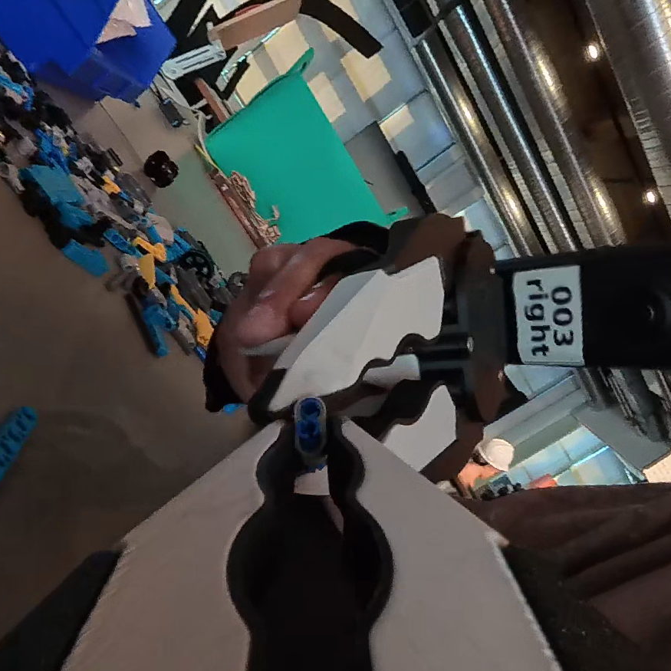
Is the camera closer to the spot at pixel (294, 140) than to the spot at pixel (152, 414)? Return a boolean.

False

Work out how far the spot at pixel (649, 221) is from the camera's viewpoint. [cm]

About 511.0 centimeters

depth of the spot at pixel (139, 234)
[cm]

About 49.7 centimeters

How far back from the lens is the spot at pixel (269, 508), in cm?

About 9.9 centimeters

How far away does the spot at pixel (523, 21) sit from the point where this was shot, in cm?

About 512.7 centimeters

